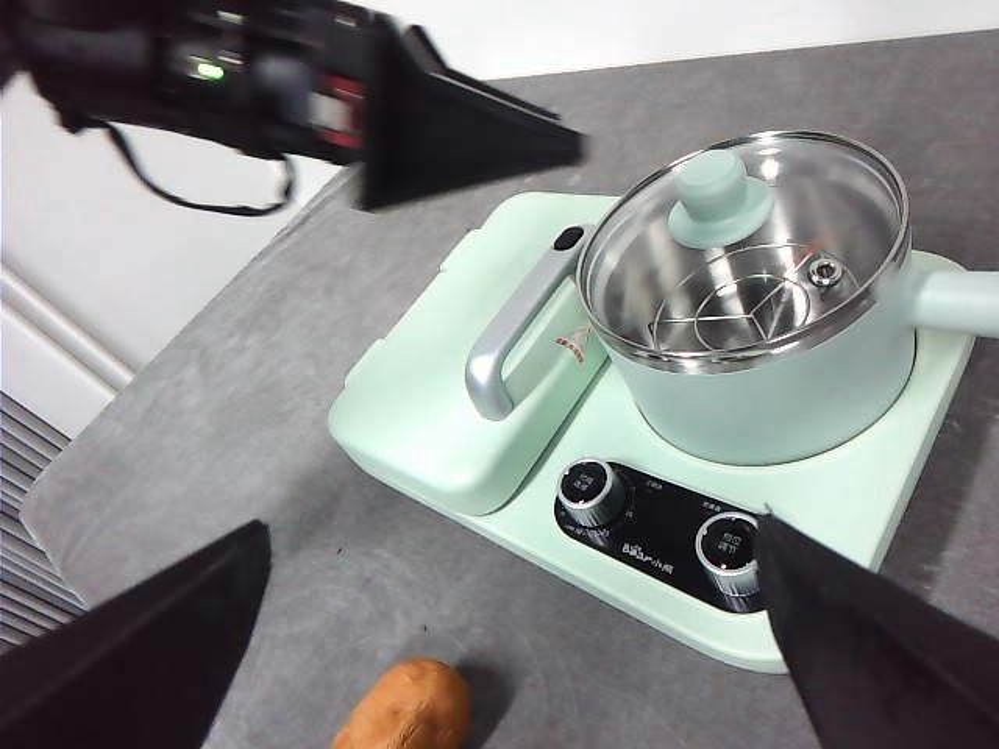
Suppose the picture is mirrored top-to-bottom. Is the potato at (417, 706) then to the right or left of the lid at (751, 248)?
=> left
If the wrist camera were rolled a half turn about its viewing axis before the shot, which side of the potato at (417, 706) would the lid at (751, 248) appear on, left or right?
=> left
